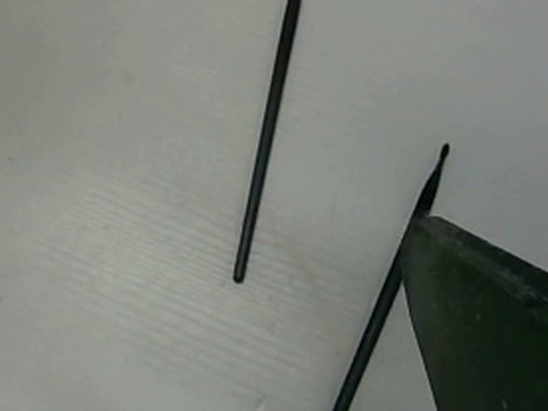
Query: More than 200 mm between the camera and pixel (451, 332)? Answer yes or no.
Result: no
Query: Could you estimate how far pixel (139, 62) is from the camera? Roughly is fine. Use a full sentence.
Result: Pixel (139, 62) is at a depth of 337 mm.
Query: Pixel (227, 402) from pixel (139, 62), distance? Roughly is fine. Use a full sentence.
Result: In the real scene, pixel (227, 402) and pixel (139, 62) are separated by 146 mm, point to point.
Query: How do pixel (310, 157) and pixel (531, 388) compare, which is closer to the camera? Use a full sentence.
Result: Between pixel (310, 157) and pixel (531, 388), the lens is nearest to pixel (531, 388).
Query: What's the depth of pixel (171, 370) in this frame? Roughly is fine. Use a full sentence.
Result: Relative to the camera, pixel (171, 370) sits at a depth of 306 mm.
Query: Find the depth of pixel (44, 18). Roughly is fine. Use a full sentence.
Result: Pixel (44, 18) lies at roughly 342 mm from the camera.
